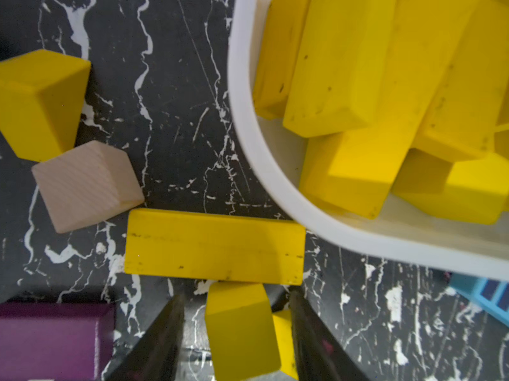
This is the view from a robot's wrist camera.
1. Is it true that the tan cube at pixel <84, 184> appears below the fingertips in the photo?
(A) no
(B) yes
(A) no
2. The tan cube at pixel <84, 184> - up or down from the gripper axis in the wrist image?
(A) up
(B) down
(A) up
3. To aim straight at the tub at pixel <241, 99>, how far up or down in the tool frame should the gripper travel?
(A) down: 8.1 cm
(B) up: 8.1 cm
(B) up: 8.1 cm
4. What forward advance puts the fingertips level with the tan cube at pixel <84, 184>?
1.7 cm
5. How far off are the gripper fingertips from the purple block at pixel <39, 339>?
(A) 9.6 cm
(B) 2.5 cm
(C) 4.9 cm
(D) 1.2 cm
(A) 9.6 cm
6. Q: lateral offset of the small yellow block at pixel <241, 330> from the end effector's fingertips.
right: 0.1 cm
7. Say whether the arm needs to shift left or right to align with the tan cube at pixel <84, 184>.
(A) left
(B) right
(A) left
